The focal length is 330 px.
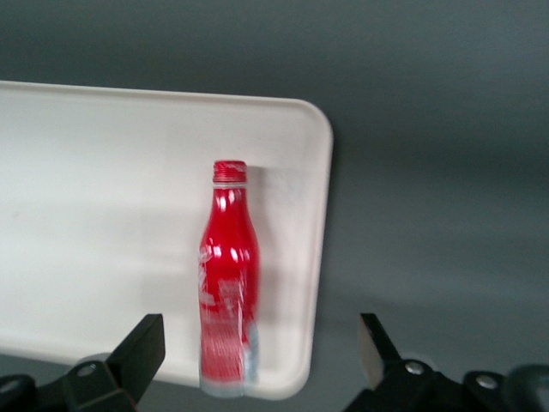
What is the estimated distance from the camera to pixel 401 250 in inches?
11.89

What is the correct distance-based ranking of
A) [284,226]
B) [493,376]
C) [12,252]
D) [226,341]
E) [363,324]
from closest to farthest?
[493,376] < [363,324] < [226,341] < [284,226] < [12,252]

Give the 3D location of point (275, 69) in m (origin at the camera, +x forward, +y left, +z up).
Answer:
(0.306, 0.002, 0.128)

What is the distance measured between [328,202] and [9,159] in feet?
1.08

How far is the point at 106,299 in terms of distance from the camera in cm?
32.9

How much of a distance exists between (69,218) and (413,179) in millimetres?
339

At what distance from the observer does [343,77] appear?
30.0cm

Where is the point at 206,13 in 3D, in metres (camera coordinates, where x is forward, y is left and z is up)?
(0.311, 0.068, 0.183)

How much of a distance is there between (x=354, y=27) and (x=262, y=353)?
0.31 m

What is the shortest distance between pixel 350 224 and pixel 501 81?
0.18m

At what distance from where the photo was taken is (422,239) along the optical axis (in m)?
0.30

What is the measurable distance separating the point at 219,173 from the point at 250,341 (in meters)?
0.15

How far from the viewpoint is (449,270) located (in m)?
0.30

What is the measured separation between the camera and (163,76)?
31.7cm

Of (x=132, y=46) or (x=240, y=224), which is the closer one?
(x=240, y=224)

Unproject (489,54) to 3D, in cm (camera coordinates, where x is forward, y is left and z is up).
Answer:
(28.6, -18.5, 13.3)

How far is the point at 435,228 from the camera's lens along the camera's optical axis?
0.30m

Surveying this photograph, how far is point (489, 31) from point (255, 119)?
21.9 cm

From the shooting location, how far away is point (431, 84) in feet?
0.96

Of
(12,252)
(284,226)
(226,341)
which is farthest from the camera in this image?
(12,252)

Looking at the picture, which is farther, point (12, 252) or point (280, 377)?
point (12, 252)

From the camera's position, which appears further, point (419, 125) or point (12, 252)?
point (12, 252)

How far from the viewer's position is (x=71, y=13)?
32.6 centimetres
